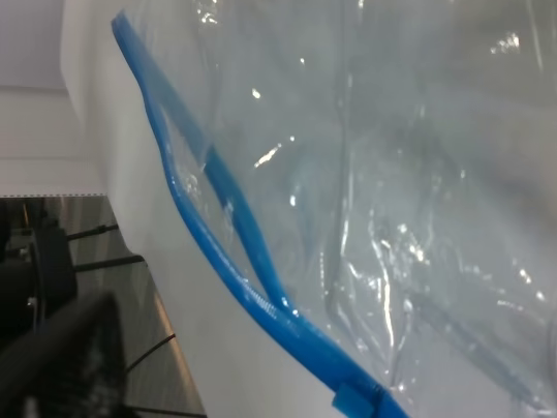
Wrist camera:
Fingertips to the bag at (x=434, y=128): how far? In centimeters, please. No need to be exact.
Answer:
~11 centimeters
